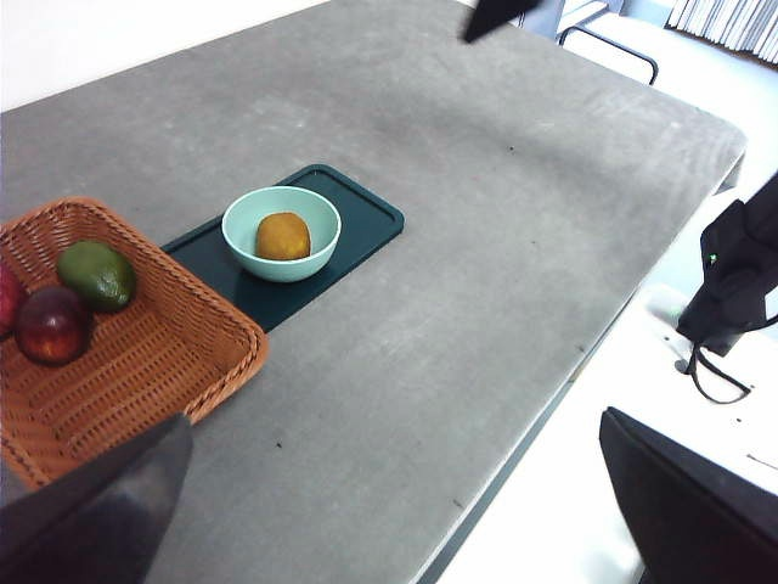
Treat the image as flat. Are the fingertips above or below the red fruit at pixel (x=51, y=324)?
below
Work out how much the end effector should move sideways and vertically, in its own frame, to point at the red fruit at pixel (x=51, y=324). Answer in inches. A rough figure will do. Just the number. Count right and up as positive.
[-11, -5]
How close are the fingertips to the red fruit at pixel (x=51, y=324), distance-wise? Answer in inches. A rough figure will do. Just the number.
17
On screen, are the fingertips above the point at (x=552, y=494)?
yes
